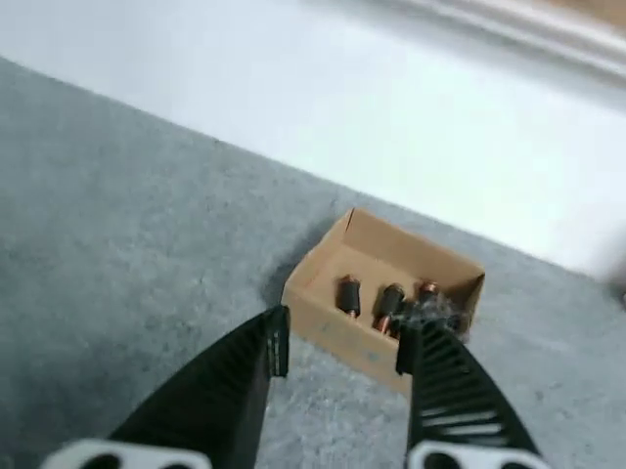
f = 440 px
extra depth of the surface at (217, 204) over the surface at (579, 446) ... 5.0 inches.
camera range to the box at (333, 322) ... 14.1 inches.
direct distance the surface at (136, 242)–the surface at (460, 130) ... 15.2 inches.
